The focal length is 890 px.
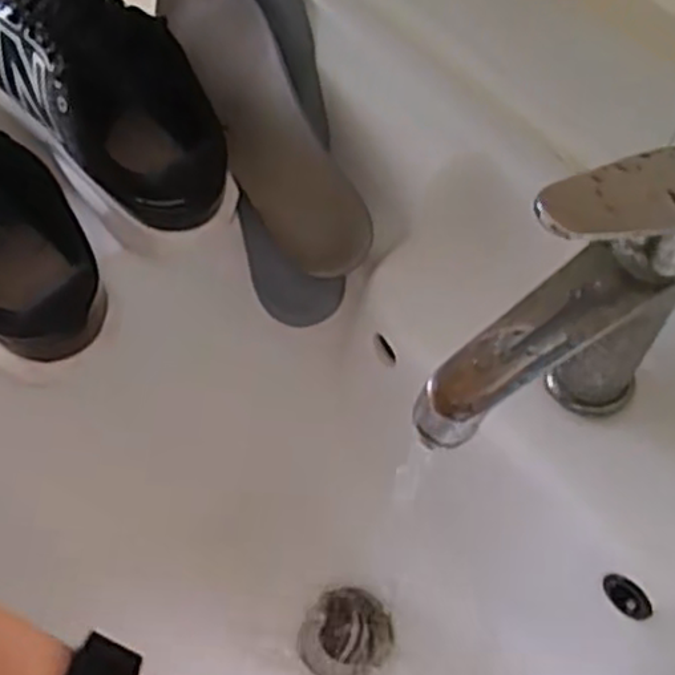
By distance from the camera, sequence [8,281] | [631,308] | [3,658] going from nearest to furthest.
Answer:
[3,658], [631,308], [8,281]

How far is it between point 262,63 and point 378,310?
0.19m

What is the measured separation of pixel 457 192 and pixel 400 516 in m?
0.21

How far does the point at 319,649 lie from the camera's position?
604mm

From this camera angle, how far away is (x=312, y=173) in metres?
0.58

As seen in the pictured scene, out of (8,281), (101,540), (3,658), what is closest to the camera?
(3,658)

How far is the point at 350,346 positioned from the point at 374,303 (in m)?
0.03

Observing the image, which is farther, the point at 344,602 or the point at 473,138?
the point at 344,602

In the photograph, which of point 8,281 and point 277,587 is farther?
point 277,587

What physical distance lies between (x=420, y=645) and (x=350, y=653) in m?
0.05

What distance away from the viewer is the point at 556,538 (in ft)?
1.72

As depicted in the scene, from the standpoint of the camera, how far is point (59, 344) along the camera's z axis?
1.704 feet

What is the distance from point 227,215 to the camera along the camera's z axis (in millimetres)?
607

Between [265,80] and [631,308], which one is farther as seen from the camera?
[265,80]

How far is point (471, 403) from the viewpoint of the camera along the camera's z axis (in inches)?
14.64

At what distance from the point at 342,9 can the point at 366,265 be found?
187 millimetres

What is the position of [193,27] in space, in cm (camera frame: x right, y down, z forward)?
(-10.5, -22.8, 63.8)

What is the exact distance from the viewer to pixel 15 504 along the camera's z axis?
1.919ft

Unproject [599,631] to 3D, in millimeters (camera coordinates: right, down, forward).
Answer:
(155, 173, 532)

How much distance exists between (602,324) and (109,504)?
35.6 centimetres

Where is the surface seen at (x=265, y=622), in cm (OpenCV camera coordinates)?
(-4.7, 18.8, 60.8)

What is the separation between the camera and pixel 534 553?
0.54 metres

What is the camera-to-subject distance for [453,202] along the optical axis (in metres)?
0.56
